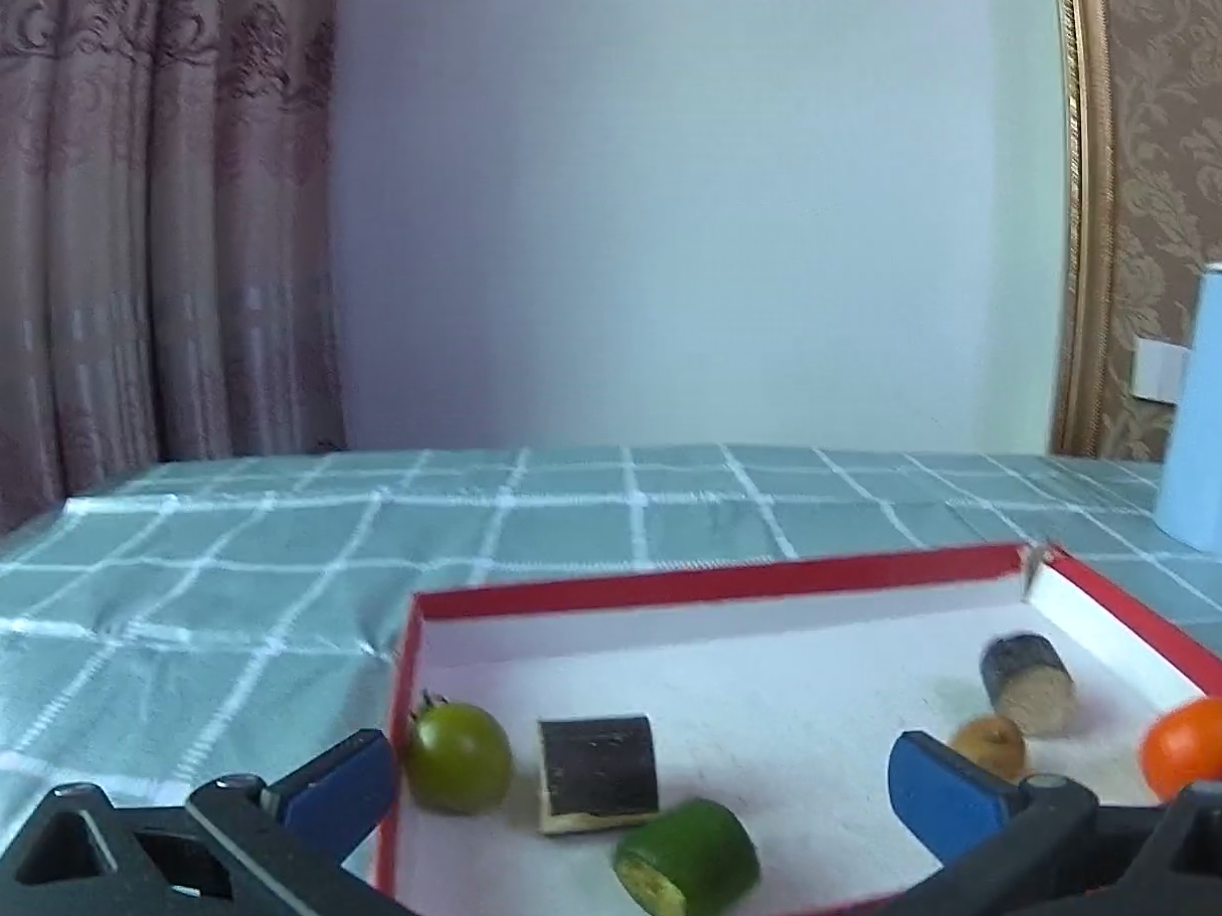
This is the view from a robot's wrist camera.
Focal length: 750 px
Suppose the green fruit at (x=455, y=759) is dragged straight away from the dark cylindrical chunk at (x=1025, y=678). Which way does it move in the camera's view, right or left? left
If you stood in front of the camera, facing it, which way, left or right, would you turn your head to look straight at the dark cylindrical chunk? left
